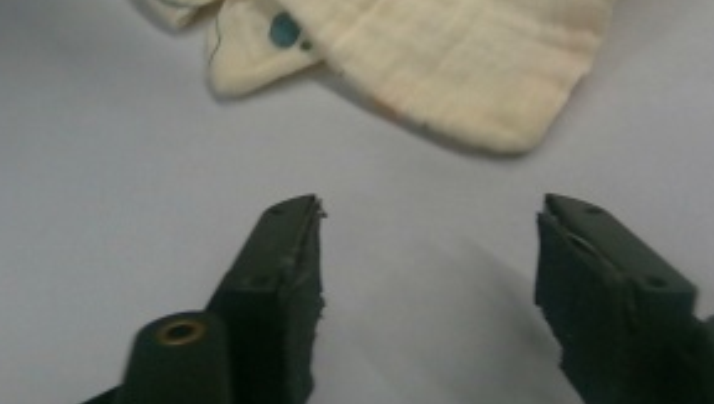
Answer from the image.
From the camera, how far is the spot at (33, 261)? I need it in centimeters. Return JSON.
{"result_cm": 13.9}
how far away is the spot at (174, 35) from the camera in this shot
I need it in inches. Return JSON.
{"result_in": 7.0}
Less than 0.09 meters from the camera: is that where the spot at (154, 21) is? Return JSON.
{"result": false}
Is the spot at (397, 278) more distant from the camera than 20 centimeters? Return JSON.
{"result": false}
